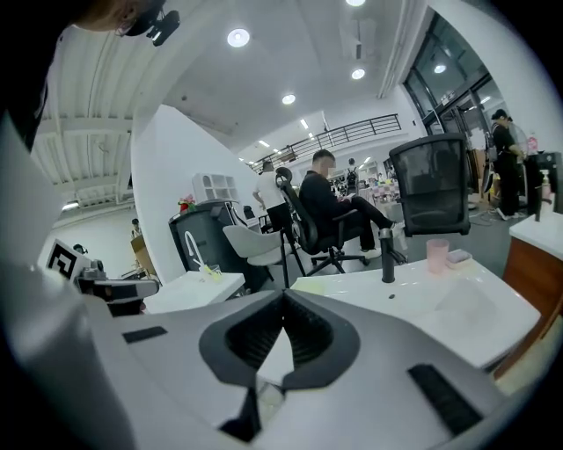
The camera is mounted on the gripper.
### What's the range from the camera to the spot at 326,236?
1088 mm

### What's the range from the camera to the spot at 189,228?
1075 mm

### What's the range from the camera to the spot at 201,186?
2243 mm

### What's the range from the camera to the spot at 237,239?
917 mm

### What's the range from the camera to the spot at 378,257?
1281 mm

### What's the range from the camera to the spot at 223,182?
2804 mm

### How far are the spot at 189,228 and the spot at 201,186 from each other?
1576 mm

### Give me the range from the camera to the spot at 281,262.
1013 mm

